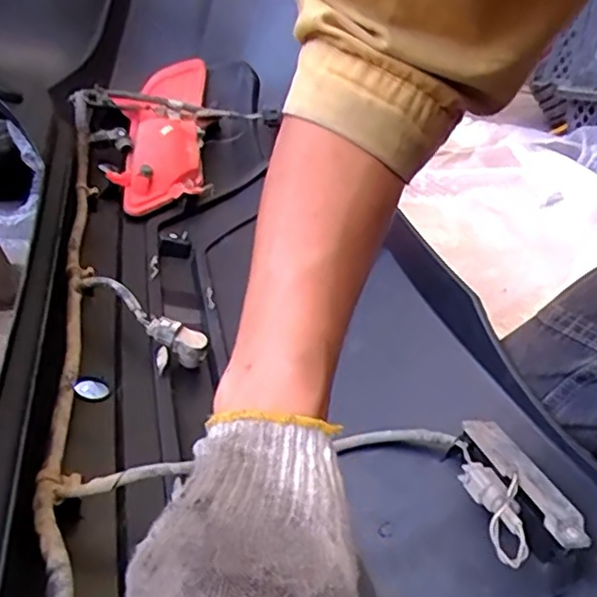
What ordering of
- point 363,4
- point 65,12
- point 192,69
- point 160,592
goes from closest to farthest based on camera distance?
point 160,592 → point 363,4 → point 65,12 → point 192,69

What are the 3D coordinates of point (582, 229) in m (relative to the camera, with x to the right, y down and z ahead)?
(0.489, -0.119, 1.074)

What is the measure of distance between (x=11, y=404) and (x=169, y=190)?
1.470 ft

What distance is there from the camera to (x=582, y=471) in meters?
0.363

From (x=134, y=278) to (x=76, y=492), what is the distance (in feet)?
1.062

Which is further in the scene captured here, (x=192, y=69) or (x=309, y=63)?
(x=192, y=69)

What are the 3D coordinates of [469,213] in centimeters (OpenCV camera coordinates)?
(28.9, -14.4, 105.3)

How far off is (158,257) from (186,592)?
52.6cm

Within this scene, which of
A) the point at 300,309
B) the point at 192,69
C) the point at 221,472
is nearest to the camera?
the point at 221,472

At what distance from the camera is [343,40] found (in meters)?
0.318

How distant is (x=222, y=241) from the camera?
0.756m

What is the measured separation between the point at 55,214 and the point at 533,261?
2.537ft

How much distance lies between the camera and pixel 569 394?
16.05 inches

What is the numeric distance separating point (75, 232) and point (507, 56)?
0.502 meters

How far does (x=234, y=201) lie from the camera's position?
823mm

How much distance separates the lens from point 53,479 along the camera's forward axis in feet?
1.306

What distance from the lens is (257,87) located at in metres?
0.962

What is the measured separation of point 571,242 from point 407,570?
842mm

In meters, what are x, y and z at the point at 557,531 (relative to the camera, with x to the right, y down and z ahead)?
(0.132, 0.119, 0.318)

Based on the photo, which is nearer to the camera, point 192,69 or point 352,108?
point 352,108

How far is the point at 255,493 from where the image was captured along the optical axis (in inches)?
9.28

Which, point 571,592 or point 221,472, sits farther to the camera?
point 571,592

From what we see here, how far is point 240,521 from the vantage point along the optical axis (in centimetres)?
22.7
